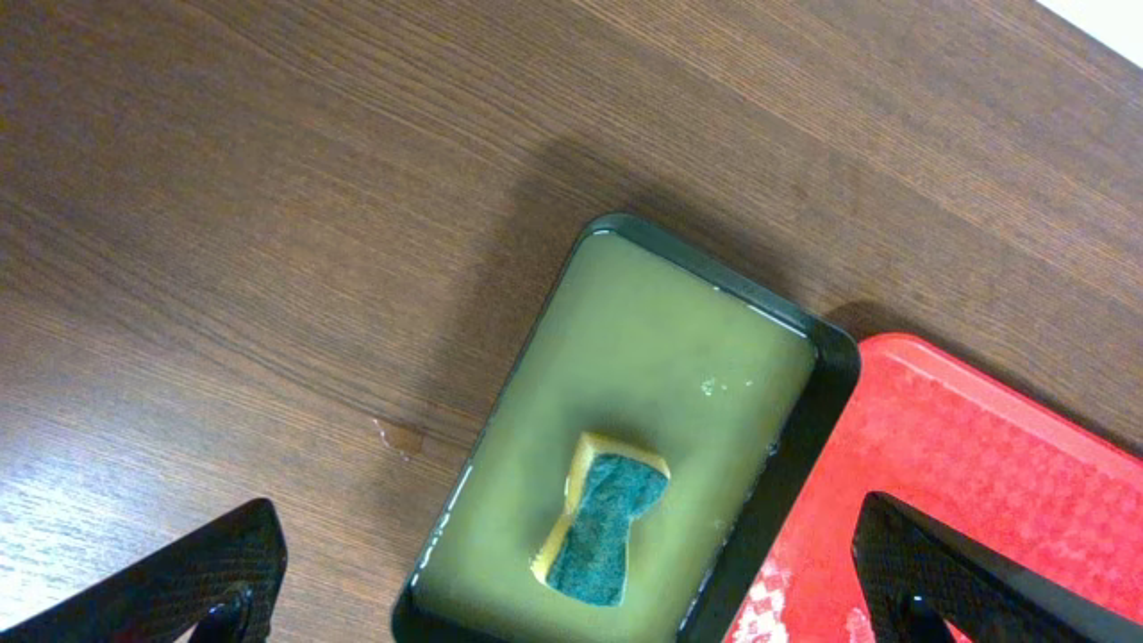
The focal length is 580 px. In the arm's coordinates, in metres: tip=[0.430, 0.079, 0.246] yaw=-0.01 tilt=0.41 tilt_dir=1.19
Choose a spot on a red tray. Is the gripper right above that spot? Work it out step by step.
Red tray: at (942, 440)
Going straight down, the gripper lands at: (507, 348)
Offset right in the picture ≈ 0.298 m
Offset up in the picture ≈ -0.068 m
Picture right, in the arm's axes = (cos(yaw), sin(yaw)) = (cos(-0.01), sin(-0.01)) = (1.000, -0.010)
Picture up, in the arm's axes = (-sin(yaw), cos(yaw)) = (0.010, 1.000)
Move = offset right * picture right + offset up * picture up = 0.298 * (1.000, -0.010) + (-0.068) * (0.010, 1.000) = (0.297, -0.071) m
New position = tip + move = (0.430, 0.079) + (0.297, -0.071) = (0.727, 0.008) m
Distance to move = sqrt(0.297^2 + (-0.071)^2) = 0.305 m
Lined up (within 0.02 m)? 0.305 >= 0.02, so no
